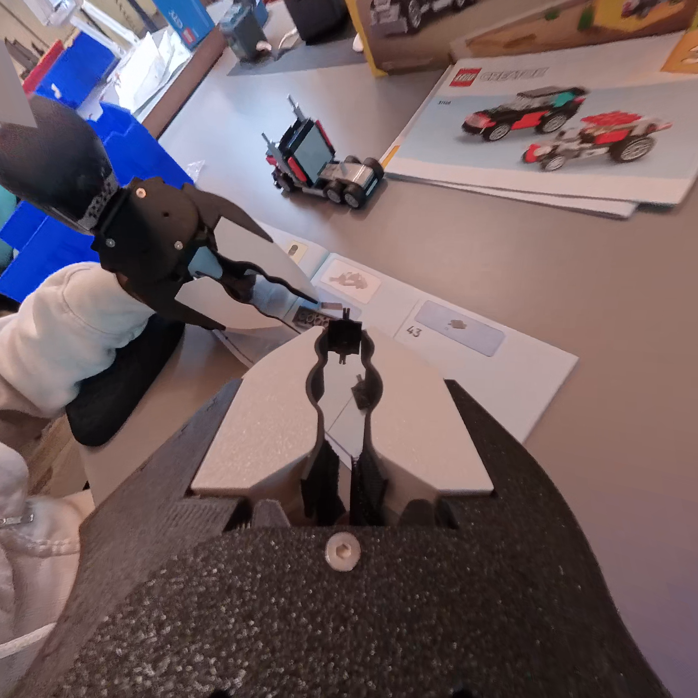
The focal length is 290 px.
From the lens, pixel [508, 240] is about 19.1 centimeters away.
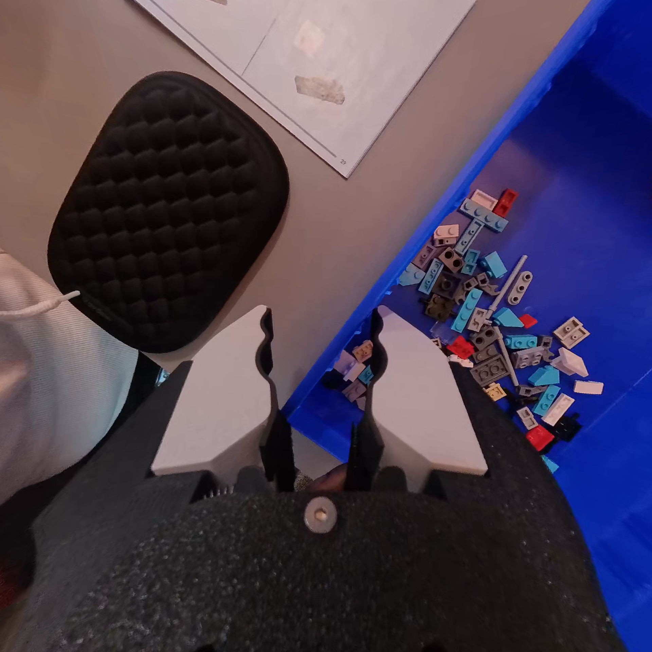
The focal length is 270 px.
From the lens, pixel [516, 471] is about 6.2 centimeters away.
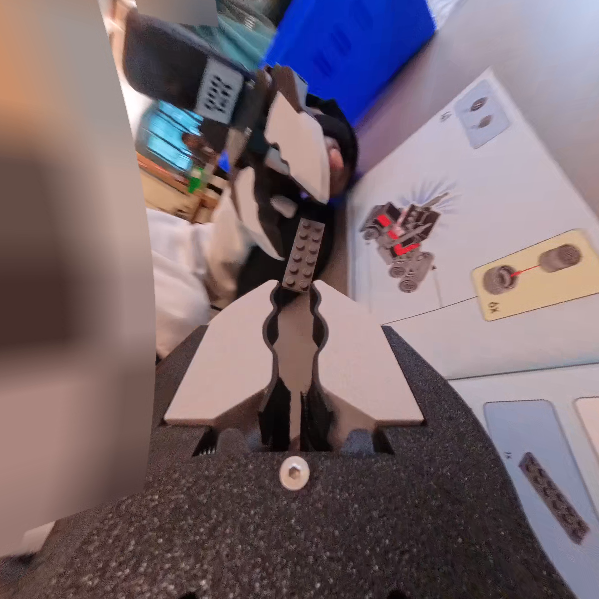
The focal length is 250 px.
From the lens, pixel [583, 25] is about 13.3 centimeters away.
